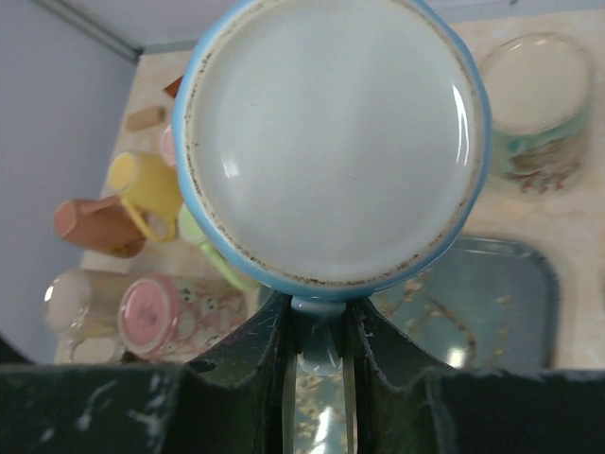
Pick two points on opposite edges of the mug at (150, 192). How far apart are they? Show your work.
True size ≈ 12.1 cm
Edge pixels: (123, 152), (175, 227)
Size in pixels = √((175 - 123)² + (227 - 152)²) = 91 px
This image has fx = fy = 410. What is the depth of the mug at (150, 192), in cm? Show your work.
Depth = focal length · true size / size in pixels = 410 · 12.1 / 91 = 54.5 cm
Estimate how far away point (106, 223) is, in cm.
55.9
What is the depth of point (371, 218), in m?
0.100
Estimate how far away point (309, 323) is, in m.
0.115
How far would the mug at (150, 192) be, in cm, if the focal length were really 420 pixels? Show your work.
Depth = focal length · true size / size in pixels = 420 · 12.1 / 91 = 55.8 cm
